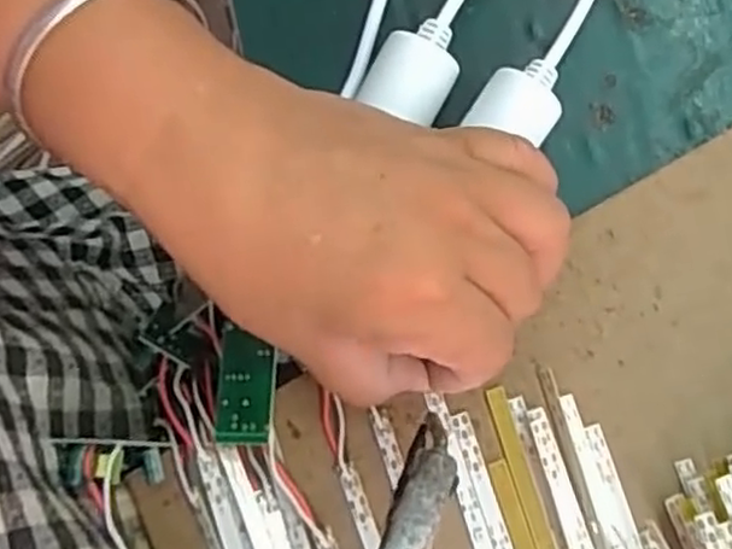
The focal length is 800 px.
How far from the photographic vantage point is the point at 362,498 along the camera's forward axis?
277mm

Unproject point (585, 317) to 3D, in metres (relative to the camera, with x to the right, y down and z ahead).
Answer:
(0.077, 0.016, 0.273)

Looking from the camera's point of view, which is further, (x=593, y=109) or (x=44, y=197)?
(x=44, y=197)

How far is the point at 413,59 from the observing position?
269mm

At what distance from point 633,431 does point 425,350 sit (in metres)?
0.092

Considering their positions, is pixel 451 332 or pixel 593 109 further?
pixel 593 109

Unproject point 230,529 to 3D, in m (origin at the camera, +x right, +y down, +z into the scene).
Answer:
(-0.041, 0.081, 0.280)

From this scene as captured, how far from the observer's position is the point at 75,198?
437 millimetres

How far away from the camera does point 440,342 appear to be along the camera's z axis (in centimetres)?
22.3

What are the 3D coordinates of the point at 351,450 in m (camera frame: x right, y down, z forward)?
(-0.003, 0.058, 0.280)

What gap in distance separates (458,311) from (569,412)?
0.243 ft

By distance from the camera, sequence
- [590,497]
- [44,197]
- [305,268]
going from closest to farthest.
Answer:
[305,268] < [590,497] < [44,197]

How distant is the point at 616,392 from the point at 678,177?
0.080 m

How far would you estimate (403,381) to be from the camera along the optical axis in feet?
0.847

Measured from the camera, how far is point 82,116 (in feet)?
0.723

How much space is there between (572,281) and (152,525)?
16.1cm

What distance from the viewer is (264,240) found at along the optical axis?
0.713 ft

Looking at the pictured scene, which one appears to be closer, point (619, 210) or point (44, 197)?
point (619, 210)

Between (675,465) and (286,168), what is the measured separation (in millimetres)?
162

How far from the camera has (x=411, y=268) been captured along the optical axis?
0.694ft

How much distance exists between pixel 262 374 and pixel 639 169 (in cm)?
15.0

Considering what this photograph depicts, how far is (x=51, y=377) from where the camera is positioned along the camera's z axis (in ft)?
0.898

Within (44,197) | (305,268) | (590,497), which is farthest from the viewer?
(44,197)
